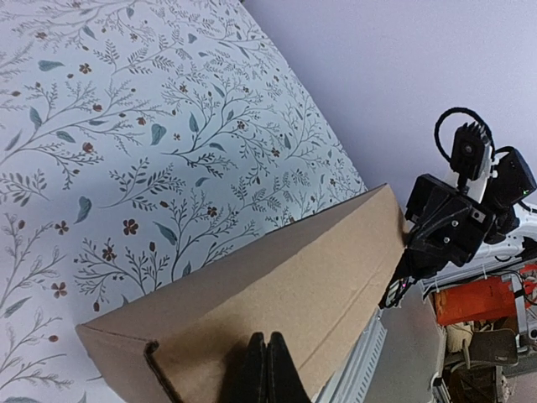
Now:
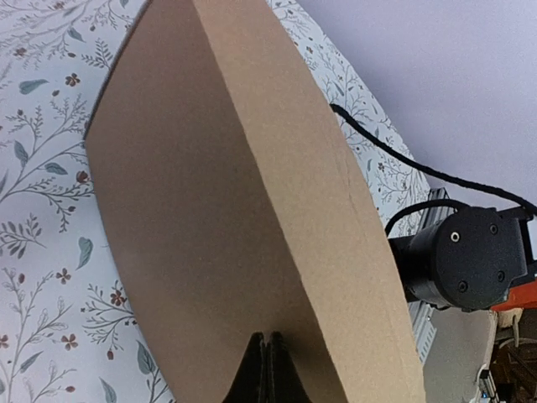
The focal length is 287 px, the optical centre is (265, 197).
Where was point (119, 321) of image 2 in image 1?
[108, 275]
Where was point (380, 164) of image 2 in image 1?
[332, 179]
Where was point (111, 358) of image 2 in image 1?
[96, 309]
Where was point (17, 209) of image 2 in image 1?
[26, 163]
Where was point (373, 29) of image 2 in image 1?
[332, 66]
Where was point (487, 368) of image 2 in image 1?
[439, 376]
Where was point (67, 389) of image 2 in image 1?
[50, 338]
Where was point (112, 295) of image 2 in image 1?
[103, 251]
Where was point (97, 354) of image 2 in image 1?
[84, 304]
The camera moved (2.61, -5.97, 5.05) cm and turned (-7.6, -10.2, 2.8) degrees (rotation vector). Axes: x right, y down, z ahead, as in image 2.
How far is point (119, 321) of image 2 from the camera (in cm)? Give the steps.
In image 1: (108, 275)
Lens distortion: too large to triangulate
Depth ~ 20.3 cm
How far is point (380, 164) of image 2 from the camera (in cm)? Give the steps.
In image 1: (332, 179)
Lens distortion: too large to triangulate
Depth ~ 47.9 cm
